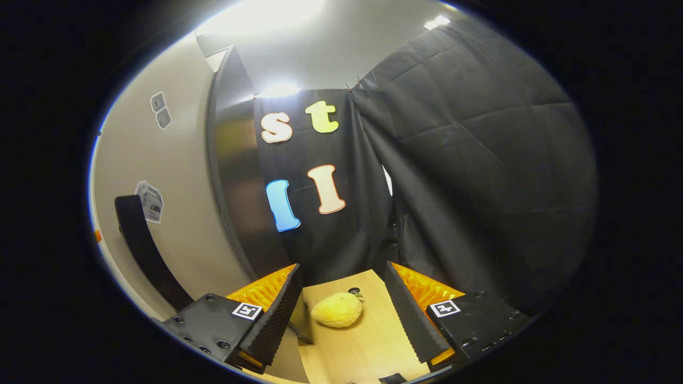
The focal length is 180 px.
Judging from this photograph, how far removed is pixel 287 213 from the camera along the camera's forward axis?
0.866 m

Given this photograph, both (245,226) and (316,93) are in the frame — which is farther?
(316,93)

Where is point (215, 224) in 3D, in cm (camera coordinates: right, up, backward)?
(-21.5, -5.6, -22.9)

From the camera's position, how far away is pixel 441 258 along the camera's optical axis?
0.639 m

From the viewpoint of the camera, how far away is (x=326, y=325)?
0.428 metres

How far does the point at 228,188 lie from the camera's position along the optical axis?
265 millimetres

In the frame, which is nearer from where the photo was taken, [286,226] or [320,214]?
[286,226]

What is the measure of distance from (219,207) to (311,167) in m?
0.765

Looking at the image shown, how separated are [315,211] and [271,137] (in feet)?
1.793

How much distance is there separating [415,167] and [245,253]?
75.6 centimetres

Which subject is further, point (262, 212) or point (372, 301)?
point (372, 301)

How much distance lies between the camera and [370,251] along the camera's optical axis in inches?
40.94

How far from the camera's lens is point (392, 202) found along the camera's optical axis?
3.182 feet

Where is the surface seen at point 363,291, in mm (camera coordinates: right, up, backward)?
(97, -495, -662)

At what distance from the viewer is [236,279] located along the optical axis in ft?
0.757

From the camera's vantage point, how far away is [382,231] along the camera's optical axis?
0.976 meters

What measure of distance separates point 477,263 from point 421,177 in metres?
0.502

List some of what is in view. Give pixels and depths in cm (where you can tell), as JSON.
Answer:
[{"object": "white panel", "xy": [182, 224]}, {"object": "black handle", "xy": [141, 240]}, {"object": "glossy dark panel", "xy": [234, 175], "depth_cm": 30.5}, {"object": "wooden floor", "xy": [368, 341]}]
